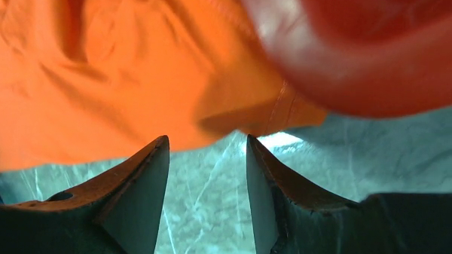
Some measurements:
distance from fingertips to the pinched orange cloth at pixel (114, 41): 9.5 centimeters
